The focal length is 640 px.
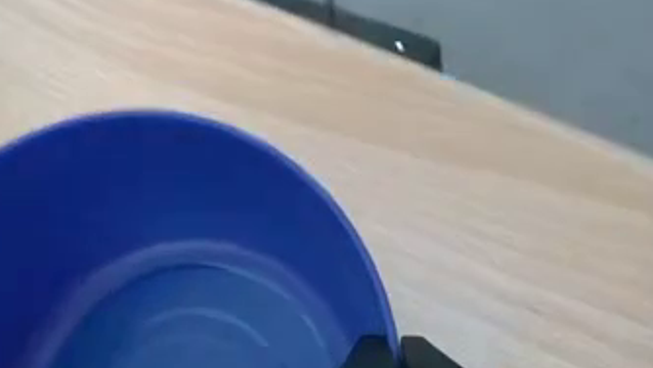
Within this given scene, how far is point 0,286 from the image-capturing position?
0.142 m

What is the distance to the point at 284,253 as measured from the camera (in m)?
0.139

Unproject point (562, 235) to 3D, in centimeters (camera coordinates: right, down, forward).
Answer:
(5.6, 1.3, 15.0)

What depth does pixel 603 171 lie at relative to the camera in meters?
0.155

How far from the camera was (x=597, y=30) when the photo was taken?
122.5 cm

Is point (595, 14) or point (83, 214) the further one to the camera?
point (595, 14)

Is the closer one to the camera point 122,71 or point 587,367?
point 587,367

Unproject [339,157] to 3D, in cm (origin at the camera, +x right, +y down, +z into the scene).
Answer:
(0.4, -0.7, 17.4)

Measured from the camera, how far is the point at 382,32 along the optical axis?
2.656 feet

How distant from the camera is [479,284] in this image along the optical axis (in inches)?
5.87

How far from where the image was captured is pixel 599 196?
15.2cm

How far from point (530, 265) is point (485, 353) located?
2.4cm

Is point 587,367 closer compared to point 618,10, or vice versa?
point 587,367

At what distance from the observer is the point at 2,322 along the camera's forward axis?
0.143m

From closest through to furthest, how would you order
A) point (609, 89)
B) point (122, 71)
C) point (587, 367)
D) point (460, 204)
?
point (587, 367) < point (460, 204) < point (122, 71) < point (609, 89)

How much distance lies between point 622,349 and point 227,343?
0.087 metres

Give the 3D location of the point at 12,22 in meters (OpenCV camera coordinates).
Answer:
(-0.108, -0.055, 0.225)

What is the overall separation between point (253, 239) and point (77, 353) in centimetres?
5.1

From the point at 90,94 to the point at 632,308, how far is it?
0.541 ft

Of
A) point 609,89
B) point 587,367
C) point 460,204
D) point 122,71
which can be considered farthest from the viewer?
point 609,89

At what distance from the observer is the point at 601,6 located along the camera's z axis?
1246 millimetres

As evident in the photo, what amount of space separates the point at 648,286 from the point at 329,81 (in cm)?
9.9
